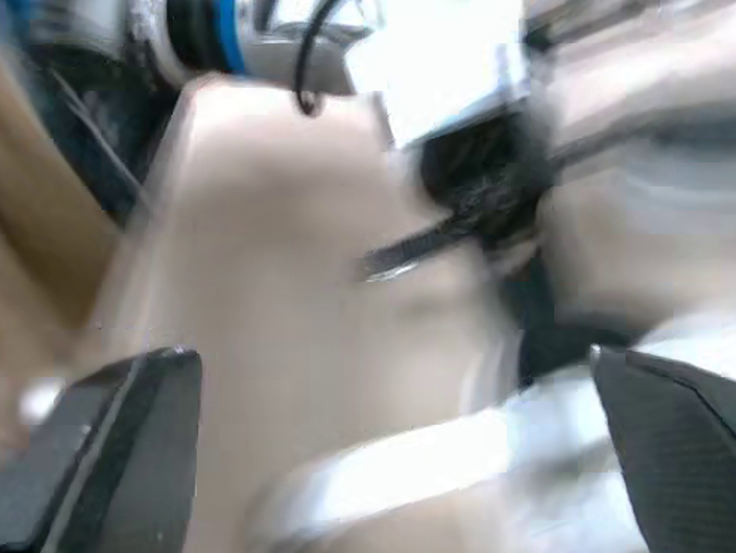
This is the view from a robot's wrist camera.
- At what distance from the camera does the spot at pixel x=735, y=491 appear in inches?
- 2.6 in
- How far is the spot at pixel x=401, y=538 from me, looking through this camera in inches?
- 7.6 in
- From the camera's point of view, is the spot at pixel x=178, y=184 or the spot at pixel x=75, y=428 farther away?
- the spot at pixel x=178, y=184
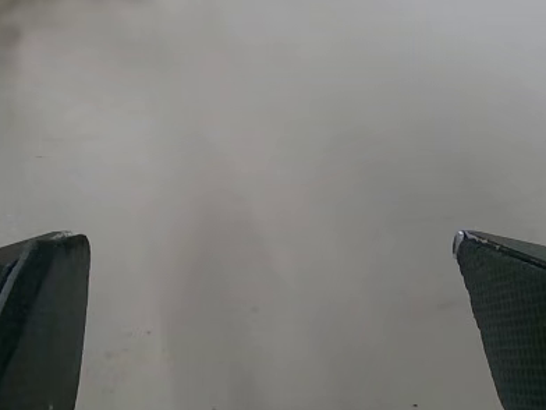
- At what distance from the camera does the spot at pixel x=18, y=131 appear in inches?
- 8.5 in
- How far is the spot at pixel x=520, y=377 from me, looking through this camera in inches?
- 3.4 in
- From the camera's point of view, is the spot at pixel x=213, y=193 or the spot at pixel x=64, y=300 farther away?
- the spot at pixel x=213, y=193
